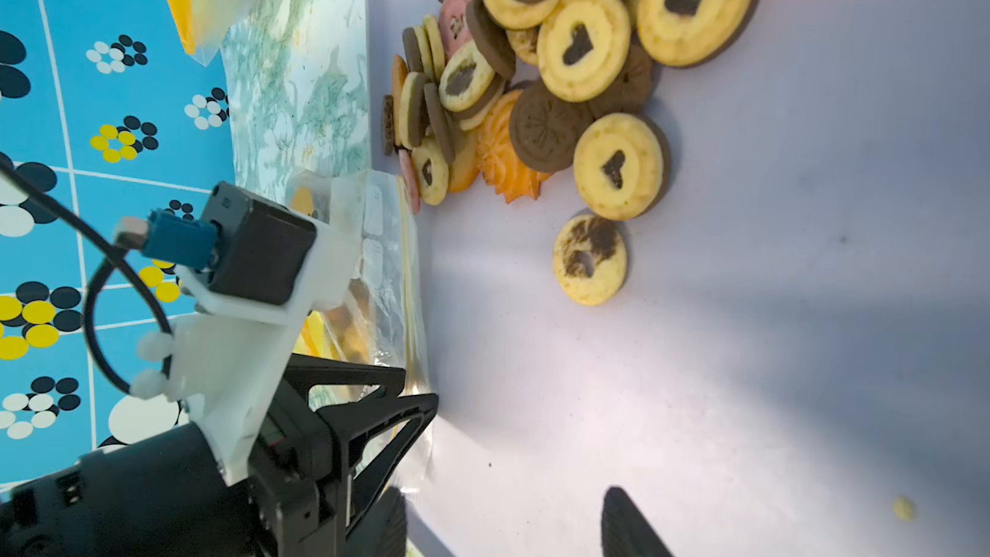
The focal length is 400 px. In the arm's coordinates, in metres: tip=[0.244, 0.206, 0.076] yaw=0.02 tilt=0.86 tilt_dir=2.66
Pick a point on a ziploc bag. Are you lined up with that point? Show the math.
Ziploc bag: at (375, 329)
Where the gripper would land, going straight down: (634, 422)
Error right in the image ≈ -0.186 m
Error up in the image ≈ 0.004 m
Image right, in the arm's axes = (cos(yaw), sin(yaw)) = (cos(0.02), sin(0.02)) = (1.000, 0.020)
Image up, in the arm's axes = (-sin(yaw), cos(yaw)) = (-0.020, 1.000)
Move = error right × image right + error up × image up = -0.186 × (1.000, 0.020) + 0.004 × (-0.020, 1.000) = (-0.186, 0.000) m
Target = tip + move = (0.244, 0.206) + (-0.186, 0.000) = (0.058, 0.206) m
Length of the move = √((-0.186)² + 0.000²) = 0.186 m
Lined up (within 0.02 m)? 0.186 ≥ 0.02, so no
